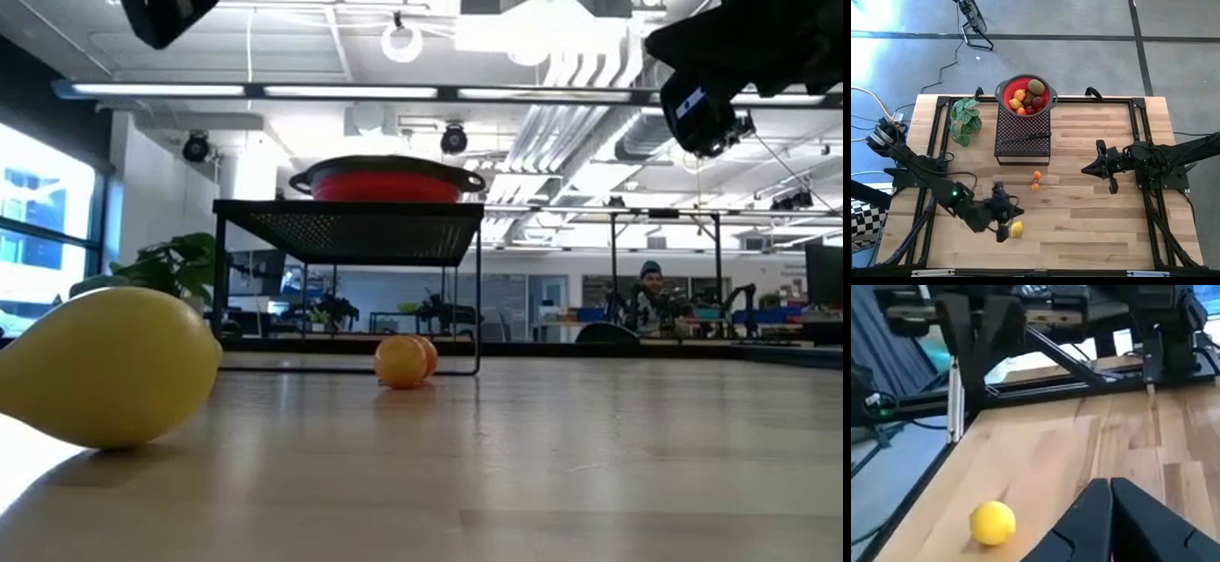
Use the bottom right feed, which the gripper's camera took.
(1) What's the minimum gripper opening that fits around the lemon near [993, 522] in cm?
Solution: 4.5 cm
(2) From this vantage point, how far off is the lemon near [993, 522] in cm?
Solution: 41.5 cm
